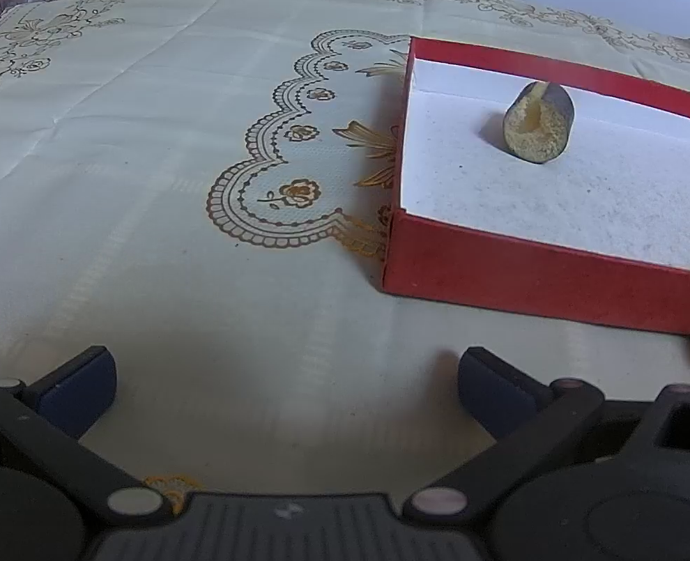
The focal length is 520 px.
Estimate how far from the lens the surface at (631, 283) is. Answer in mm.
About 154 millimeters.
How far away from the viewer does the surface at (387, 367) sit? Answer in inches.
Approximately 6.3 inches.
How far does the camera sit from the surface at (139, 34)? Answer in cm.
That's 37.3 centimeters.
